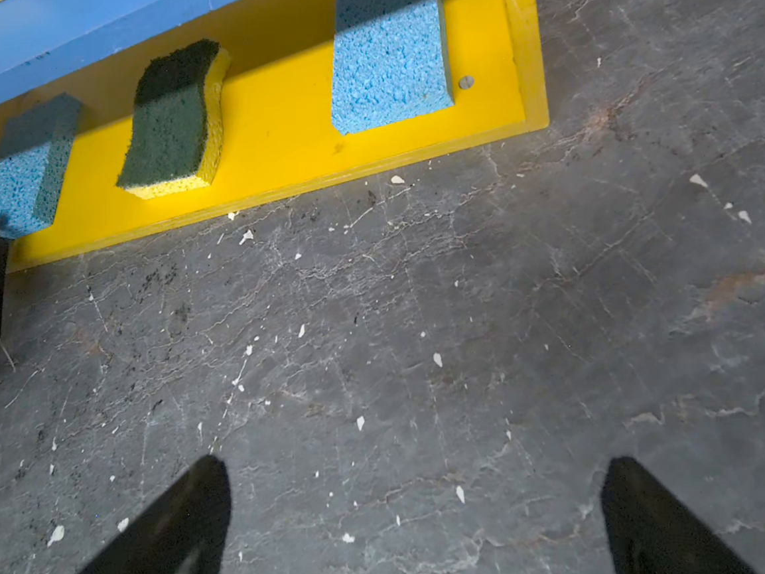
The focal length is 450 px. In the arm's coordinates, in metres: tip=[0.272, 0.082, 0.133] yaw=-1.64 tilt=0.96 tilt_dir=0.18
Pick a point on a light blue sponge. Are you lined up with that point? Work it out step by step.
Light blue sponge: pixel (389, 39)
Going straight down, the gripper lands at: (514, 464)
Gap right in the image ≈ -0.058 m
Gap up in the image ≈ 0.230 m
Image right, in the arm's axes = (cos(yaw), sin(yaw)) = (cos(-1.64), sin(-1.64)) = (-0.069, -0.998)
Image up, in the arm's axes = (-sin(yaw), cos(yaw)) = (0.998, -0.069)
Move = gap right · image right + gap up · image up = -0.058 · (-0.069, -0.998) + 0.230 · (0.998, -0.069) = (0.234, 0.042) m
Goal = tip + move = (0.272, 0.082) + (0.234, 0.042) = (0.506, 0.124) m
Distance to move = √(0.234² + 0.042²) = 0.238 m
Lined up (within 0.02 m)? 0.238 ≥ 0.02, so no
